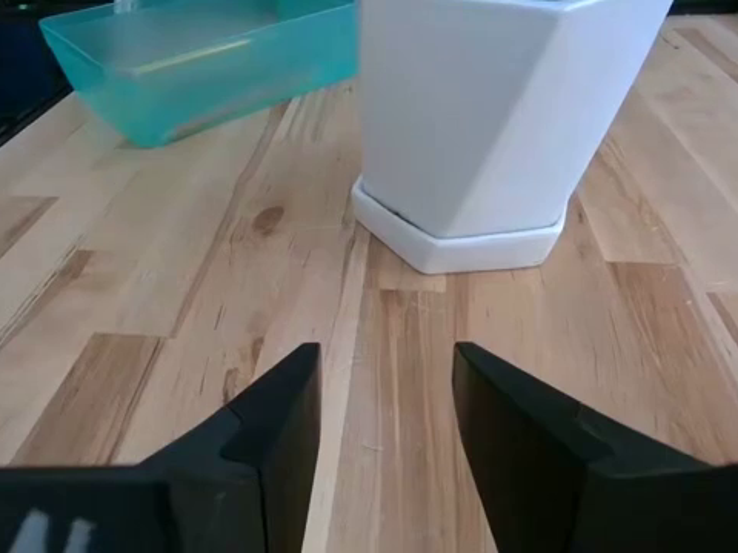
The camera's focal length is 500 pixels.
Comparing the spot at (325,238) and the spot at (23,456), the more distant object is the spot at (325,238).
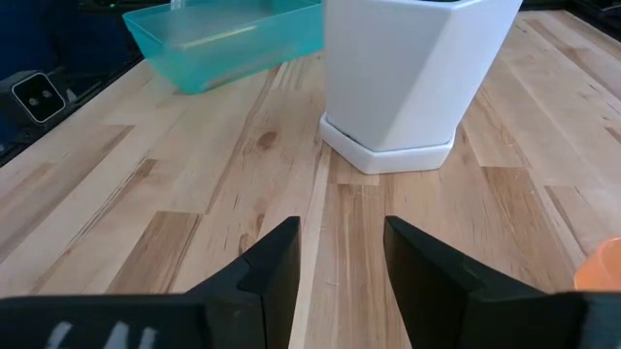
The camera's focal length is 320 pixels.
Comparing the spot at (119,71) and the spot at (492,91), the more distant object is the spot at (119,71).
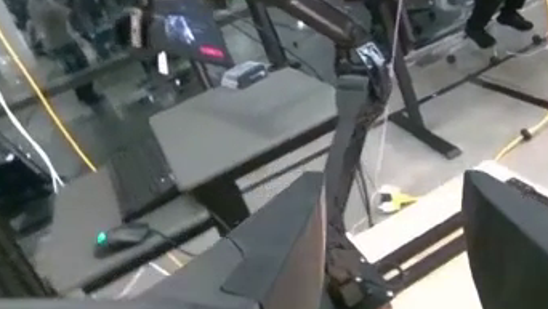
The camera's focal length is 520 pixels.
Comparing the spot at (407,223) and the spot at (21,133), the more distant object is the spot at (21,133).
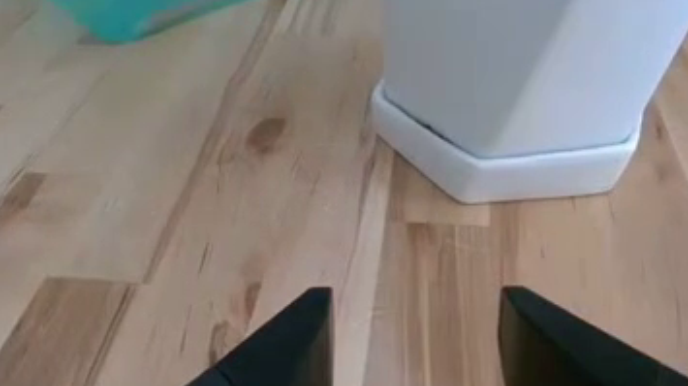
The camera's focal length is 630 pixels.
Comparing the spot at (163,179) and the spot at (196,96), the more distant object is the spot at (196,96).
